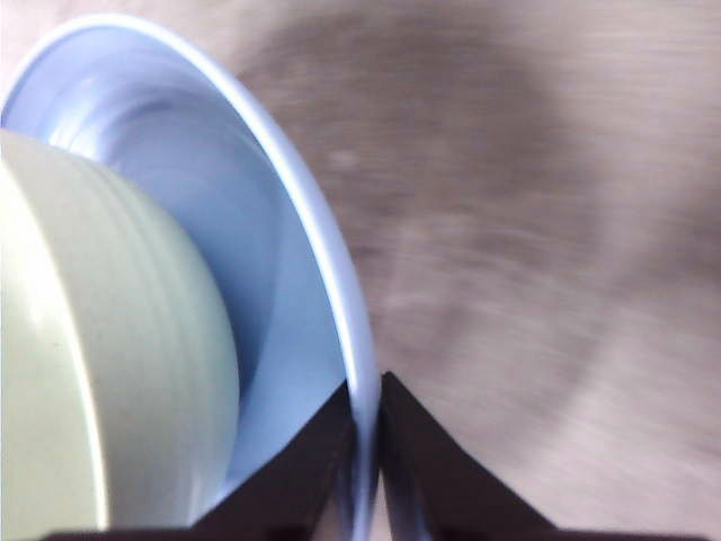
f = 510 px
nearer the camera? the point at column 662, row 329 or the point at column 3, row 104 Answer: point at column 662, row 329
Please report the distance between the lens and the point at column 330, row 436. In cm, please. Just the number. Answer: 9.0
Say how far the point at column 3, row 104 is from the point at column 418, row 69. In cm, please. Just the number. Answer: 14.5
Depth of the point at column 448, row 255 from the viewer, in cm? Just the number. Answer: 17.1
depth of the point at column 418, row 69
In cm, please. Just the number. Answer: 17.6
